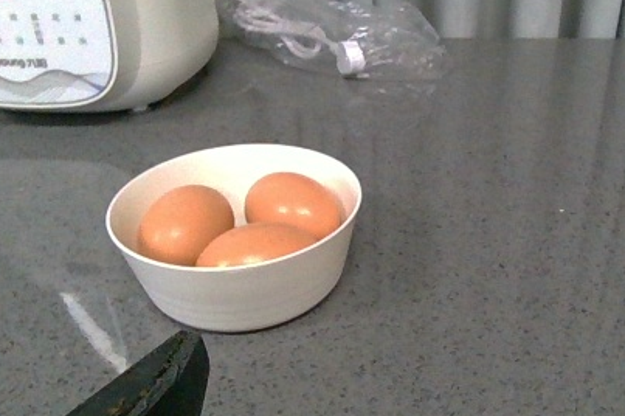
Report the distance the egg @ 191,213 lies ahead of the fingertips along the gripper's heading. In the gripper's forward direction, the gap from the tips to the egg @ 191,213 measures 174 millimeters.
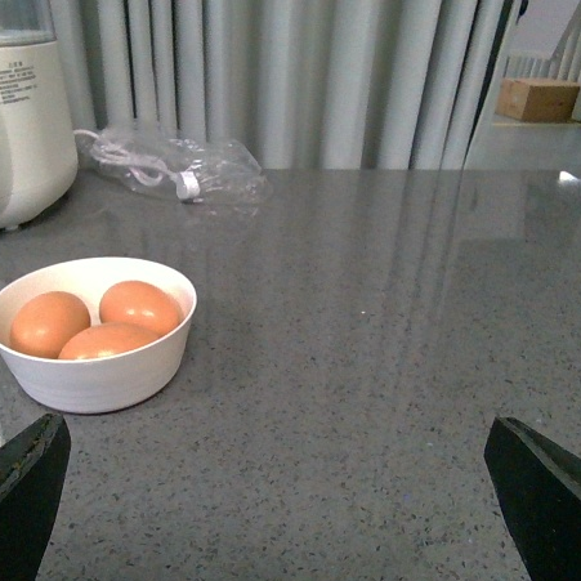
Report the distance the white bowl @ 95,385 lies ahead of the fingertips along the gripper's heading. In the gripper's forward direction, the gap from the tips to the white bowl @ 95,385 measures 128 millimeters.
